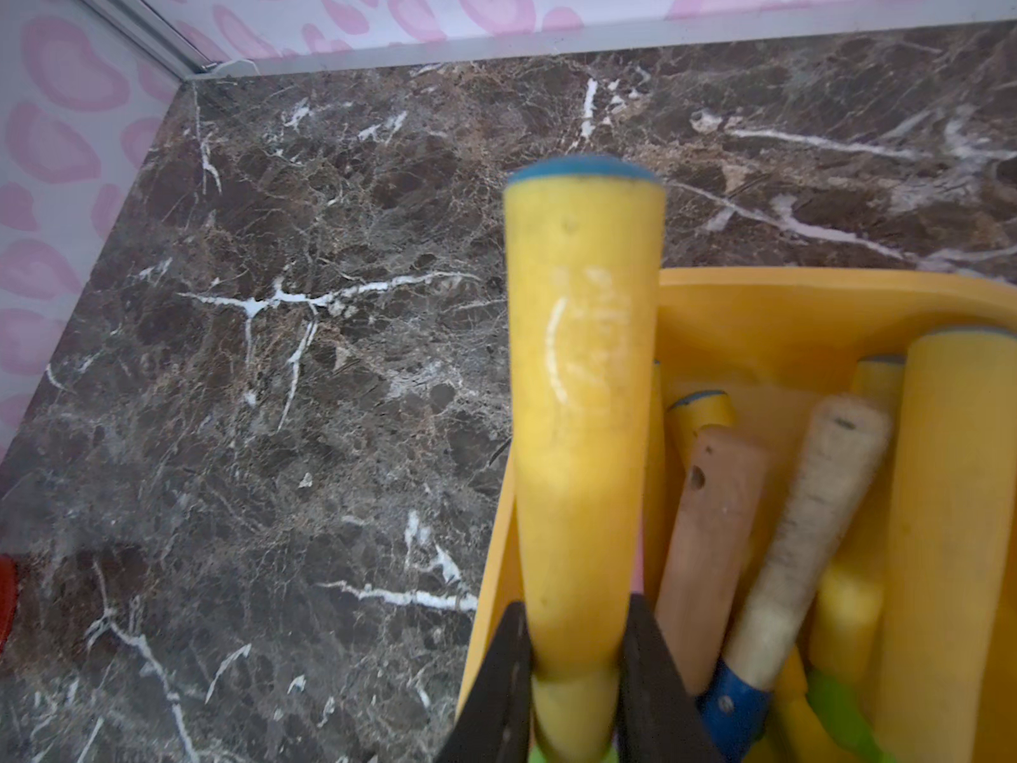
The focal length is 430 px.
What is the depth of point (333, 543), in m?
0.245
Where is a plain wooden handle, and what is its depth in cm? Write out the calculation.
Pixel: (850, 427)
Edge pixels: (753, 687), (861, 399)
Span in the image = sqrt((861 - 753)^2 + (687 - 399)^2) = 308 px
Actual span ≈ 8.9 cm
Distance from the camera = focal length * actual span / span in the image = 430 * 8.9 / 308 = 12.4 cm
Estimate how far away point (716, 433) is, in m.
0.134
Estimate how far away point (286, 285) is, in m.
0.311
